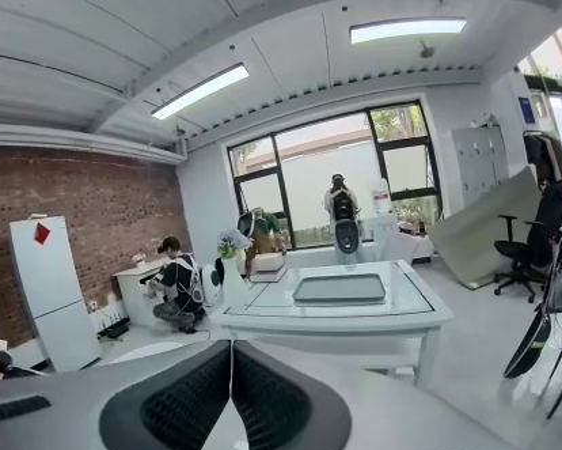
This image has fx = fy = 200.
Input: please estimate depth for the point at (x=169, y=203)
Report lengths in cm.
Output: 360.3 cm from the camera.
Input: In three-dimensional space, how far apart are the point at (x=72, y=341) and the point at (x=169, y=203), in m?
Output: It's about 2.956 m.
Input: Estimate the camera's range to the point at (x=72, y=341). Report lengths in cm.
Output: Approximately 110.4 cm.
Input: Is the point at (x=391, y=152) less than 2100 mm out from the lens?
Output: no
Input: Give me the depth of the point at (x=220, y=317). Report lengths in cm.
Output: 69.4 cm.
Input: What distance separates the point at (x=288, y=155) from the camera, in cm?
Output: Roughly 373.9 cm from the viewpoint.
